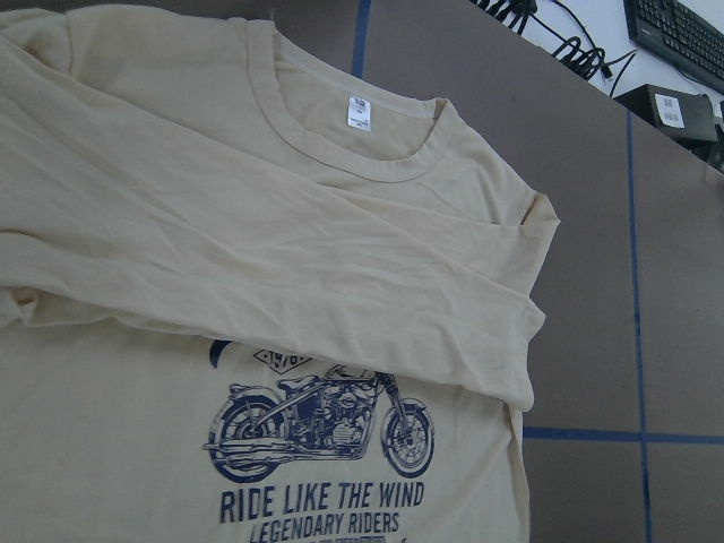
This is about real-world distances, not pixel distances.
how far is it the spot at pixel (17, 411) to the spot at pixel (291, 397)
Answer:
approximately 5.8 inches
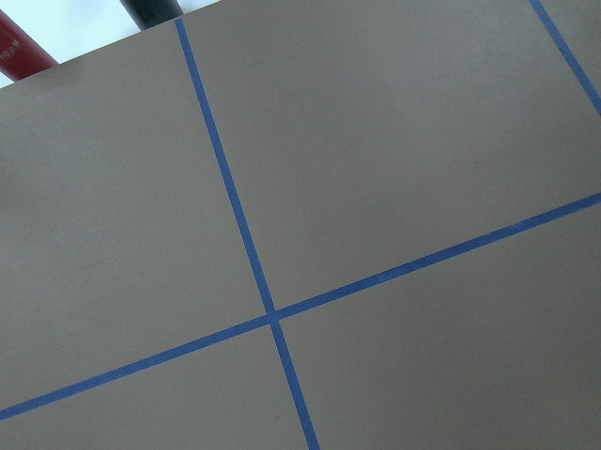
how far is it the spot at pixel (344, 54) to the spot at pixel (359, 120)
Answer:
approximately 3.4 inches
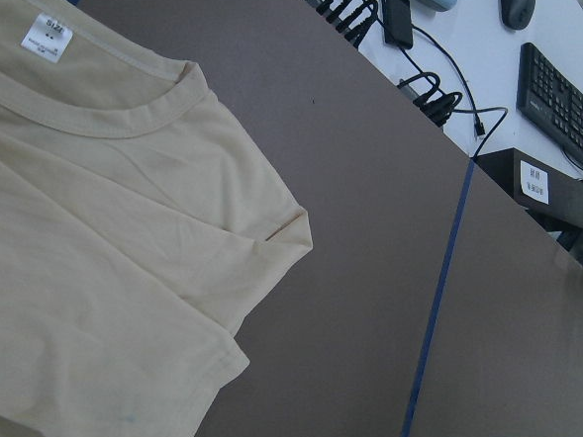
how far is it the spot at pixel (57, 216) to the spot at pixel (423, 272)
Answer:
approximately 13.0 inches
